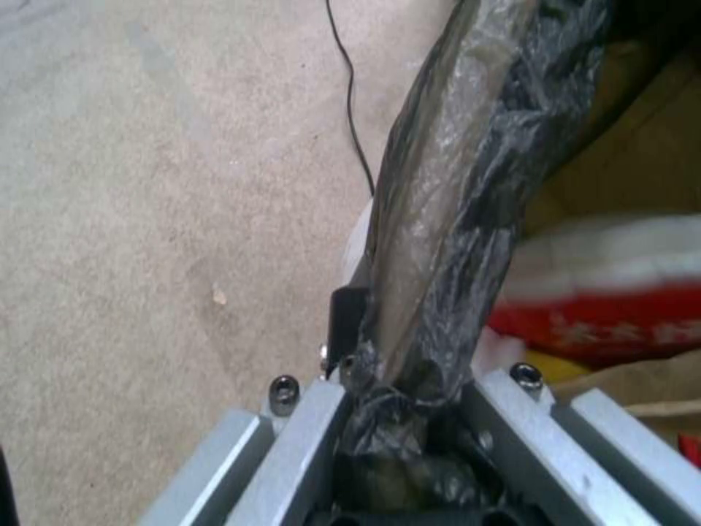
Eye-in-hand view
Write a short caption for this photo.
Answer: Gripper holding a dark plastic bag
Distance from camera to the carpet at x=146, y=183 minus distance to point x=33, y=408: what is it? Use cm. Digits only.
Answer: 13.7
How far into the scene is point x=23, y=114, counting from the camera? Use cm. Digits only.
Answer: 56.3
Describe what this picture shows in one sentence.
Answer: A metal gripper holds a crumpled, translucent dark plastic bag above a pale floor, with a box-like container holding red and white packaging on the right.
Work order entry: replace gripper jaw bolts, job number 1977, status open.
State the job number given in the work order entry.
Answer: 1977
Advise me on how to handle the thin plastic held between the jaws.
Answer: Grip it firmly but lift it slowly so the thin plastic doesn't tear.
Identify whichever of point x=186, y=50 and point x=255, y=335 lies farther from the camera.
Answer: point x=186, y=50
what is distance of the dark bag at x=446, y=212 to the camera
Use cm. Digits only.
Answer: 9.0
